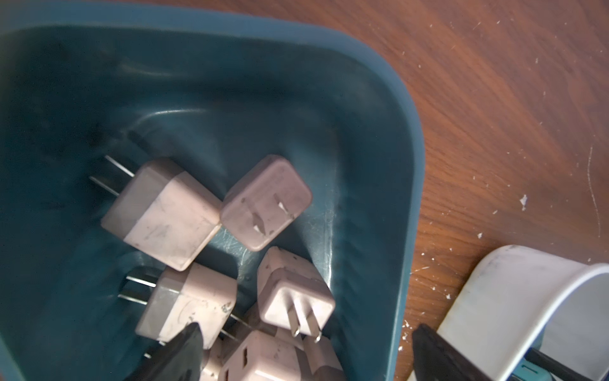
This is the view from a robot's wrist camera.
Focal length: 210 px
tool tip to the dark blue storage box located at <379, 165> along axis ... 4 cm
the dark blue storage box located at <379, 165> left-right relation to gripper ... right
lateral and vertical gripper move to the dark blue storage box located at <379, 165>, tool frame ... right by 4 cm and up by 5 cm
